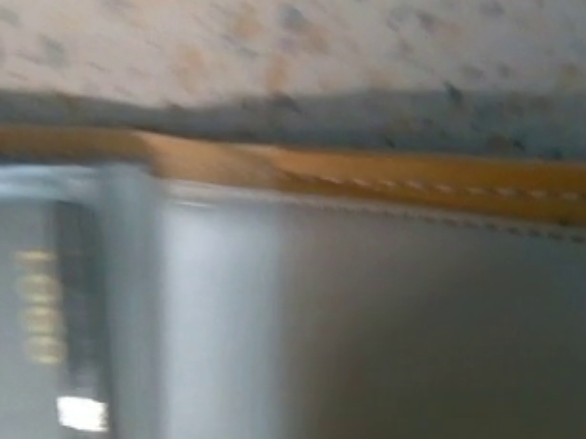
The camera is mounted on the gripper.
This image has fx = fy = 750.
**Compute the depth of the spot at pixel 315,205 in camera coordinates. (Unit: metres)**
0.092 metres

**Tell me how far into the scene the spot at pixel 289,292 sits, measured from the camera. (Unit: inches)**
3.7 inches

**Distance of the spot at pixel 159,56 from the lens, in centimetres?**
9.7 centimetres

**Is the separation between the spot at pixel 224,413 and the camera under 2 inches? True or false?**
false

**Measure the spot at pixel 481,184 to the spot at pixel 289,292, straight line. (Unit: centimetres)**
2.7 centimetres

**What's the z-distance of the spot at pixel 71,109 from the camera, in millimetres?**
102 millimetres

